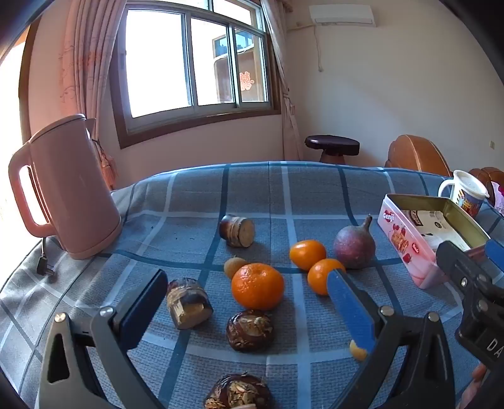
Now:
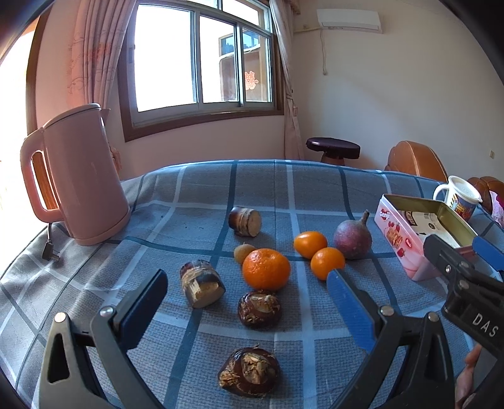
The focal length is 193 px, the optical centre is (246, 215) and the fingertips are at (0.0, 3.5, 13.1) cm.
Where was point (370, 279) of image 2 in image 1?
[374, 291]
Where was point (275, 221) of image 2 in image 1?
[270, 228]
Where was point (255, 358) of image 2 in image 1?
[242, 388]
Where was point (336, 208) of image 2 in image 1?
[336, 211]
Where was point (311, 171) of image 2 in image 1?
[308, 172]
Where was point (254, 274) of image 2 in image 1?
[243, 293]
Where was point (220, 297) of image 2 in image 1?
[208, 317]
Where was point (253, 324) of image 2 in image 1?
[242, 348]
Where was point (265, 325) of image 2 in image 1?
[256, 348]
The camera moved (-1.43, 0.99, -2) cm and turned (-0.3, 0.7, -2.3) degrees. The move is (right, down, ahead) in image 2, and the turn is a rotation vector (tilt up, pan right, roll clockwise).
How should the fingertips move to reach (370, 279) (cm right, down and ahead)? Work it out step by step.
Match in image 1: (374, 291)
Lens distortion: too large to triangulate
Estimated depth ~ 18.3 cm
Right of the camera ~ 14.5 cm
Down from the camera ~ 7.5 cm
Offset = (right, down, depth) - fingertips = (14.5, 7.5, 18.3) - (0.0, 3.5, 13.1) = (14.5, 4.0, 5.2) cm
Between the fingers? no
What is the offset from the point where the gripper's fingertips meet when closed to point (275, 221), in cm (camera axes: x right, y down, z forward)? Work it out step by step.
Match in image 1: (270, 228)
Lens distortion: small
With the camera's turn undone = (270, 228) rotated by (0.3, -0.7, 2.3) degrees = (267, 228)
Shift in x = 267 - 275 = -8 px, too small to triangulate
Estimated depth ~ 29.5 cm
Right of the camera = (x - centre x) * depth / focal length = (275 - 246) * 29.5 / 193 = 4.4 cm
Down from the camera = (y - centre y) * depth / focal length = (221 - 215) * 29.5 / 193 = 0.9 cm
Offset = (right, down, depth) - fingertips = (4.4, 0.9, 29.5) - (0.0, 3.5, 13.1) = (4.4, -2.6, 16.4) cm
Between the fingers? no
